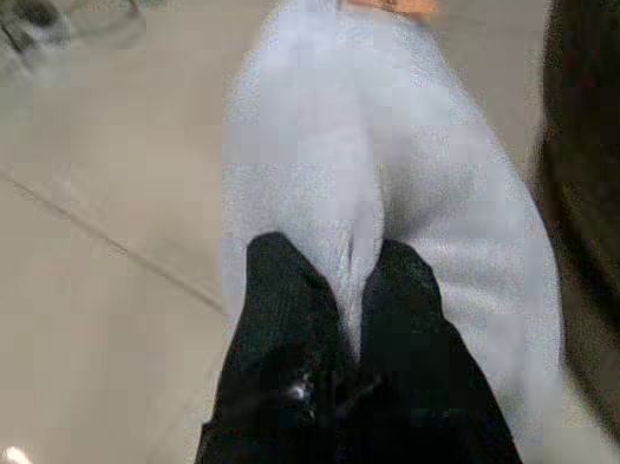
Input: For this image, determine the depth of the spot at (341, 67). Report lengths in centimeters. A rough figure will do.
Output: The camera is 12 cm from the spot at (341, 67).
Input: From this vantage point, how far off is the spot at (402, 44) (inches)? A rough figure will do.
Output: Close to 5 in.
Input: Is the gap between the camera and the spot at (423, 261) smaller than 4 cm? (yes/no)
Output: No.
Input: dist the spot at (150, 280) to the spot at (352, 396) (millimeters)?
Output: ~711 mm
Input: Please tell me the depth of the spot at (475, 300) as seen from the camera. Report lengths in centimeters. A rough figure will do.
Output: The depth is 11 cm.
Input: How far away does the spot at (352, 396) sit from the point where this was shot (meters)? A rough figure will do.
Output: Depth: 0.06 m.
